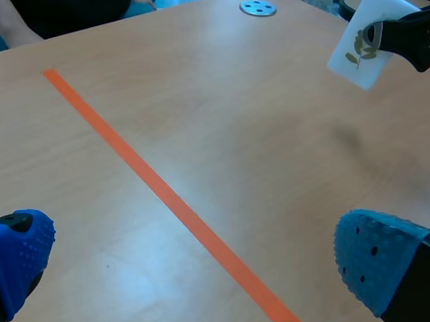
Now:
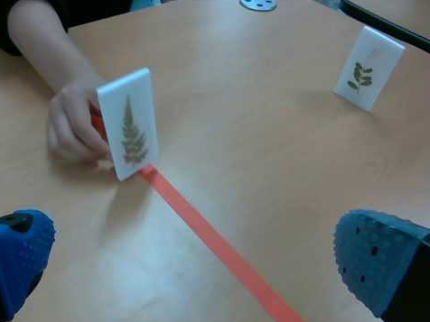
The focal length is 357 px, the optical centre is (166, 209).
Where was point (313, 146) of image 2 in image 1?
[312, 151]
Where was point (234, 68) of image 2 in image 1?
[234, 73]
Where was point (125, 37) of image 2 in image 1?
[125, 42]
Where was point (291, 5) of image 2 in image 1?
[290, 11]
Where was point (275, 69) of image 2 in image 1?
[275, 74]
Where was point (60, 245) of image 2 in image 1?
[61, 249]
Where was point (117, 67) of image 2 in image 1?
[118, 71]
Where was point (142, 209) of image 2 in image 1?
[142, 213]
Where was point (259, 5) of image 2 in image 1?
[259, 11]
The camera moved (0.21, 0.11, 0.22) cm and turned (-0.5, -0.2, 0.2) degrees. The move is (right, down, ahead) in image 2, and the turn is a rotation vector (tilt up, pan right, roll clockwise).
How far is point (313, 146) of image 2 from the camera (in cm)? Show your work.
Same point in image 1: (312, 151)
Lens distortion: small
With the camera's turn undone = (312, 151) rotated by (0.5, 0.2, -0.2) degrees = (313, 147)
Parallax in y = 147 − 146 = 1 px, too small to triangulate
Estimated depth ≈ 43.6 cm
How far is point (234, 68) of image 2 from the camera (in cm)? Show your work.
Same point in image 1: (234, 73)
Lens distortion: small
With the camera's turn undone = (234, 73) rotated by (0.5, 0.2, -0.2) degrees = (235, 69)
Parallax in x = 235 − 234 = 1 px, too small to triangulate
Estimated depth ≈ 52.7 cm
